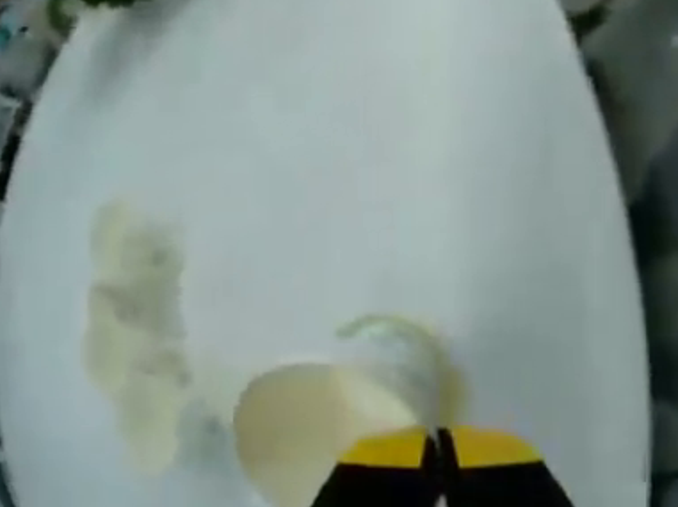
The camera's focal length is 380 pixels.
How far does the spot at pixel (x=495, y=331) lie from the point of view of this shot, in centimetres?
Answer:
24.0 centimetres
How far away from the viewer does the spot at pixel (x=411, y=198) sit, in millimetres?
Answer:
283 millimetres
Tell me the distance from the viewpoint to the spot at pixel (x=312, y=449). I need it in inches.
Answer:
4.1 inches
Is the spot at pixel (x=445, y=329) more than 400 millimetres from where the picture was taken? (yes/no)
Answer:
no
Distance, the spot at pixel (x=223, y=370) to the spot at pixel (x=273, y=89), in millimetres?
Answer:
275 millimetres
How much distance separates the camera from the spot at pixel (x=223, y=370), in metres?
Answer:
0.317 metres
